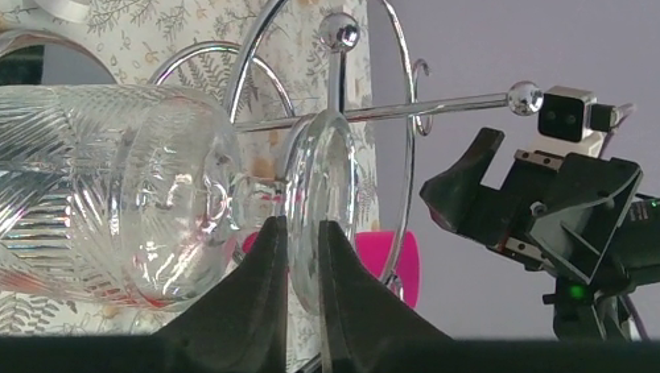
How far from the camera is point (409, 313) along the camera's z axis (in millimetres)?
87

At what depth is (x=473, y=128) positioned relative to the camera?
96.6 centimetres

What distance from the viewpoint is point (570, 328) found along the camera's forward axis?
554 millimetres

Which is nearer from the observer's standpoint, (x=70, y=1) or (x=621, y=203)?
(x=70, y=1)

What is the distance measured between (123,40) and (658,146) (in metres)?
0.788

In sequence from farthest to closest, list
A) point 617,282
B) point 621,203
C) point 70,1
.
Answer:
1. point 617,282
2. point 621,203
3. point 70,1

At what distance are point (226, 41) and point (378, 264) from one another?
26.5cm

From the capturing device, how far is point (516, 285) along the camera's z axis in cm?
96.8

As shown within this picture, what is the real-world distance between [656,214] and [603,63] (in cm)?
46.5

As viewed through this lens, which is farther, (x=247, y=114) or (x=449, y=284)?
(x=449, y=284)

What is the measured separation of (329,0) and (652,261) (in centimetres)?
52.6

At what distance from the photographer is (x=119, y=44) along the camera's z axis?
1.421 feet

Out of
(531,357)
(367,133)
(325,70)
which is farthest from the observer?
(367,133)

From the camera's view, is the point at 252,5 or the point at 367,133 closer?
the point at 252,5

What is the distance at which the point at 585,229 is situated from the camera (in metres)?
0.431

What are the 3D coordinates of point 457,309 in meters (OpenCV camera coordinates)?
(0.222, 0.214, 1.015)

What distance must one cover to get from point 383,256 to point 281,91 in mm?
218

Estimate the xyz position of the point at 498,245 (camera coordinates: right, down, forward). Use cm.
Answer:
(13.8, 4.8, 47.5)

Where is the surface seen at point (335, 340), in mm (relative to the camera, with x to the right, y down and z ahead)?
(1, 20, 75)

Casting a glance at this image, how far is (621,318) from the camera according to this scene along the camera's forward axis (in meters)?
0.548

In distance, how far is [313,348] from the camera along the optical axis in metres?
0.731

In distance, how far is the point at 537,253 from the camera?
0.458 m

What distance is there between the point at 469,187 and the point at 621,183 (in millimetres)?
115
